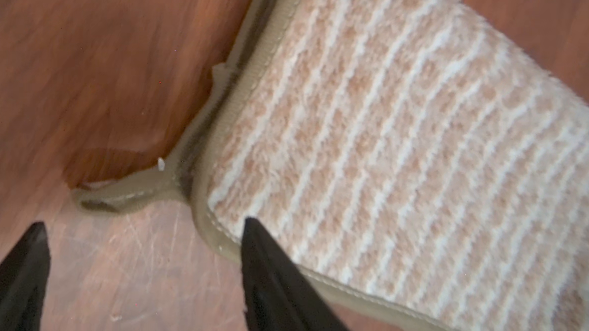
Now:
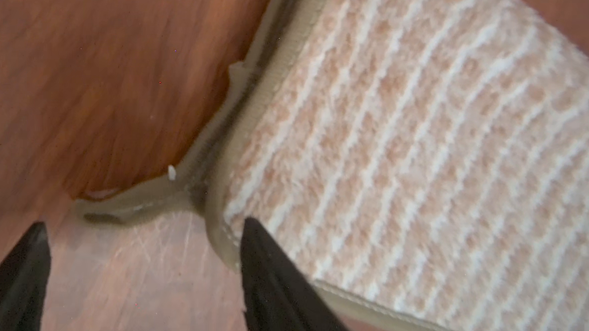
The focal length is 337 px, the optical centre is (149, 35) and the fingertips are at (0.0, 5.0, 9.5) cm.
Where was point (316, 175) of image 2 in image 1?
[292, 166]
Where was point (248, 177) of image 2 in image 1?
[229, 167]
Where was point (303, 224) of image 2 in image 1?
[280, 210]
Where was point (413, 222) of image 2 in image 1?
[382, 210]
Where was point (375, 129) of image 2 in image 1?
[345, 124]
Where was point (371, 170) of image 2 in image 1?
[342, 162]
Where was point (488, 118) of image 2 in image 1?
[446, 115]
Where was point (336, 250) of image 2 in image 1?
[311, 235]
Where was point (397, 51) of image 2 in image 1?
[363, 54]
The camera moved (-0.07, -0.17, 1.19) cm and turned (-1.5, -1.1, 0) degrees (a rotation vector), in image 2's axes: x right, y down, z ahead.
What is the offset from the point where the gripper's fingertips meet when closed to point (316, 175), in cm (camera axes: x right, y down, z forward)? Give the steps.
In image 1: (292, 166)
Lens distortion: small
With the camera's turn undone = (292, 166) rotated by (1.5, 1.1, 0) degrees = (298, 157)
Parallax in x = 298 - 316 = -18 px
Pixels from centre = 298 - 149 = 149 px
Depth = (focal length * move right - pixels from centre * move ahead) / parallax = (337 * (-0.07) - 149 * 1.19) / (-18) = (-23.59 - 177.31) / (-18) = -200.9 / (-18) = 11.2 cm
Right of the camera ~ 5.6 cm
Down from the camera ~ 4.4 cm
From the fingertips = (right, down, depth) - fingertips = (5.6, 4.4, 11.2) - (0.0, 5.0, 9.5) = (5.6, -0.6, 1.7) cm
Is that point where the fingertips would close? no
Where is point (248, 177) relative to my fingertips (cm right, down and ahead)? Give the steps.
In image 1: (229, 167)
Lens distortion: small
With the camera's turn undone = (229, 167) rotated by (1.5, 1.1, 0) degrees = (235, 158)
Parallax in y = 158 - 177 = -19 px
Pixels from centre = 158 - 35 = 123 px
Depth = (focal length * move down - pixels from centre * move ahead) / parallax = (337 * (-0.17) - 123 * 1.19) / (-19) = (-57.29 - 146.37) / (-19) = -203.66 / (-19) = 10.7 cm
Right of the camera ~ 3.2 cm
Down from the camera ~ 4.2 cm
From the fingertips = (right, down, depth) - fingertips = (3.2, 4.2, 10.7) - (0.0, 5.0, 9.5) = (3.2, -0.8, 1.2) cm
Is that point where the fingertips would close? maybe
